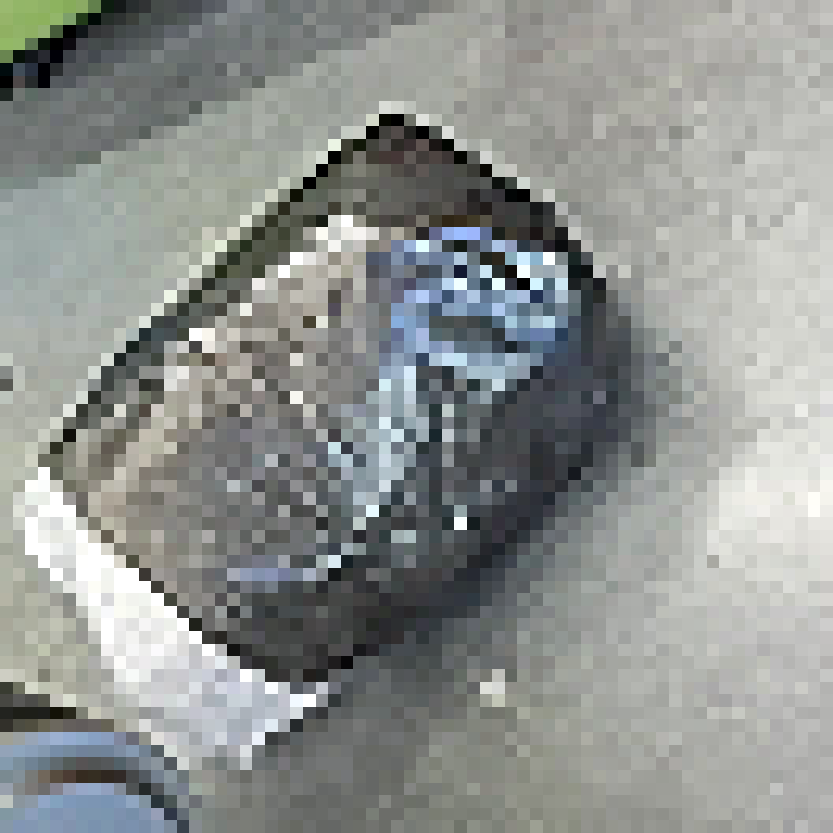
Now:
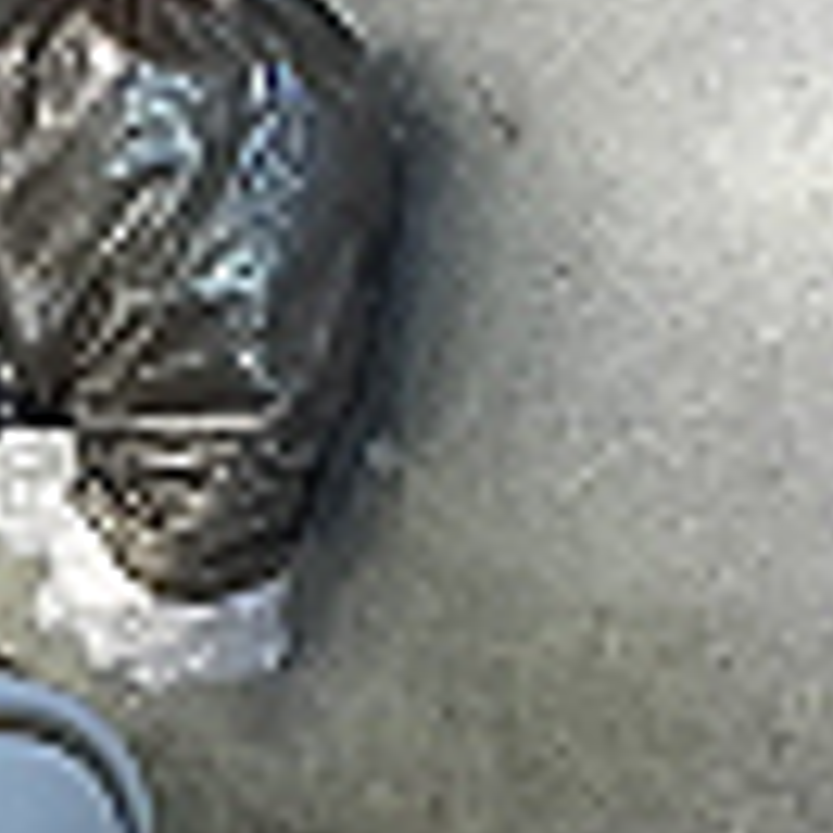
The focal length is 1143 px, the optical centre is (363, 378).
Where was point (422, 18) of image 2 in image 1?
hidden
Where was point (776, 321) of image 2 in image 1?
out of view
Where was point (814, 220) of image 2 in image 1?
out of view
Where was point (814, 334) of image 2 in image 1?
out of view
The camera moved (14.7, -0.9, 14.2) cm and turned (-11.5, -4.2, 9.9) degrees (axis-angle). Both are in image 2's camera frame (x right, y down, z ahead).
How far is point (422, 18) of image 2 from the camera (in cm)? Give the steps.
In image 1: hidden, so can't triangulate
Depth by eye ≈ 60.8 cm
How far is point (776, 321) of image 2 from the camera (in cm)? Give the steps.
In image 1: out of view, so can't triangulate
Depth by eye ≈ 44.6 cm
